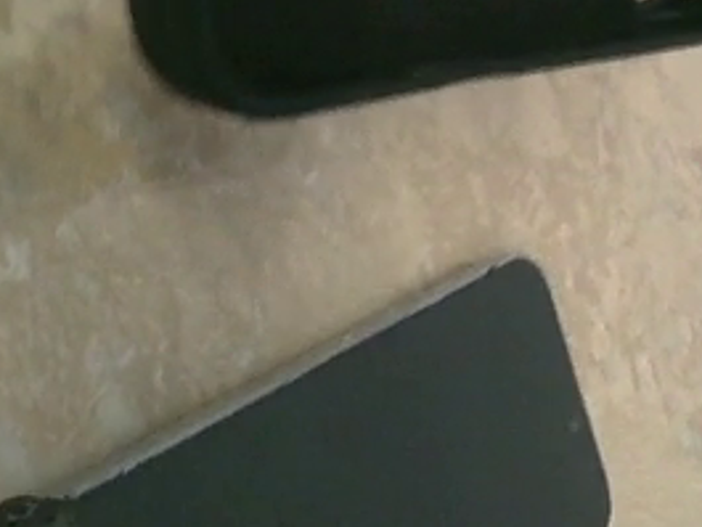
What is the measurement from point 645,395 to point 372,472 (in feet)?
0.426

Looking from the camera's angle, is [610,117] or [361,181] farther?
[610,117]

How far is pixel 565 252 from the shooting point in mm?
270

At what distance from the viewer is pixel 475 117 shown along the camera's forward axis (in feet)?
0.814

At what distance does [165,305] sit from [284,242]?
0.031 metres

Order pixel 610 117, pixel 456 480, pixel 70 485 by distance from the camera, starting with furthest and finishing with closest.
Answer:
pixel 610 117 → pixel 456 480 → pixel 70 485

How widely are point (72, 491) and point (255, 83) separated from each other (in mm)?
69

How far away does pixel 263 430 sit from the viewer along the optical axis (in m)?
0.173

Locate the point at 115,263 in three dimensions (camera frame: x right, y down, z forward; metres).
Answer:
(-0.037, 0.000, 0.165)

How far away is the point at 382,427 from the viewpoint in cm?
19.3

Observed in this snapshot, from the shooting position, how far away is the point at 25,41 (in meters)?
0.158

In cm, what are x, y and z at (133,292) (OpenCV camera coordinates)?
(-3.4, 0.4, 16.7)

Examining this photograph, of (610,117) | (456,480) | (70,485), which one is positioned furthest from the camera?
(610,117)

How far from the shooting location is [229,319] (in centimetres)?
18.1

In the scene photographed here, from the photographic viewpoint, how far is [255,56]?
0.121m

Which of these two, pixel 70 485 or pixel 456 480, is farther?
pixel 456 480

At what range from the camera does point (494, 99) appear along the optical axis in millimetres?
256

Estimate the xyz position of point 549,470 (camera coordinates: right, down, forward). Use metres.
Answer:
(0.044, 0.045, 0.230)

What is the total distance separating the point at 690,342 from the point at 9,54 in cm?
23.4

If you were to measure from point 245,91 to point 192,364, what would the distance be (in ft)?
0.232

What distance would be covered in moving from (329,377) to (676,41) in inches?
3.60

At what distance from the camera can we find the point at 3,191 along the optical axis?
0.152 m

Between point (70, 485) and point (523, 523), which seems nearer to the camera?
point (70, 485)
